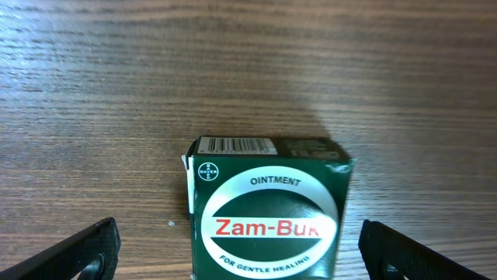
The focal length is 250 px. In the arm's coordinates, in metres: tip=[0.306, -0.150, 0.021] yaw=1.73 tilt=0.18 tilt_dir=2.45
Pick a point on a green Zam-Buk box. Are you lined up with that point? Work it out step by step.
Green Zam-Buk box: at (268, 183)
Going straight down, the gripper lands at: (243, 223)
Error right in the picture: about 0.009 m
Error up in the picture: about 0.017 m
Picture right, in the arm's axes = (cos(yaw), sin(yaw)) = (cos(1.73), sin(1.73)) = (-0.159, 0.987)
Picture up, in the arm's axes = (-sin(yaw), cos(yaw)) = (-0.987, -0.159)
Move = error right * picture right + error up * picture up = 0.009 * (-0.159, 0.987) + 0.017 * (-0.987, -0.159) = (-0.018, 0.006) m
Target = tip + move = (0.306, -0.150) + (-0.018, 0.006) = (0.288, -0.144) m
Length of the move = sqrt((-0.018)^2 + 0.006^2) = 0.019 m
Lined up (within 0.02 m)? 0.019 < 0.02, so yes
